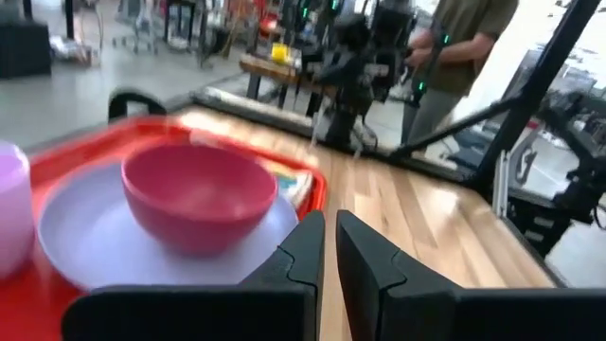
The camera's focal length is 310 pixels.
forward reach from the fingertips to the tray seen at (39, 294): 3.9 in
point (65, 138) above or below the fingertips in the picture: above
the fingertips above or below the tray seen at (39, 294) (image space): above
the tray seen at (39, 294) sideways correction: left 8.8 in
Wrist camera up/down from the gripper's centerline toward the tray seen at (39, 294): down
